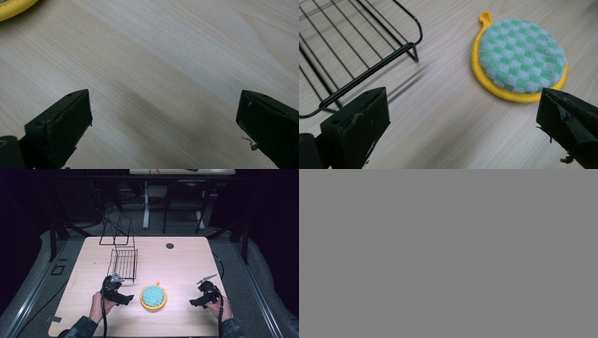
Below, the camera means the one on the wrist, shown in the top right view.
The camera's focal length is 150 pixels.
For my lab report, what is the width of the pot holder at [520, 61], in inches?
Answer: 4.7in
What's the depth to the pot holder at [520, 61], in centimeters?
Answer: 18.1cm
